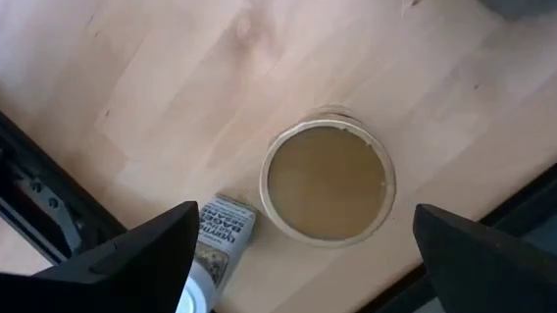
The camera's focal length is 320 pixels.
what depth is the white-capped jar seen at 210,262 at about 7.3 inches
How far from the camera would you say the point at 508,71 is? about 8.3 inches
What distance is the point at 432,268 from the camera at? about 3.7 inches
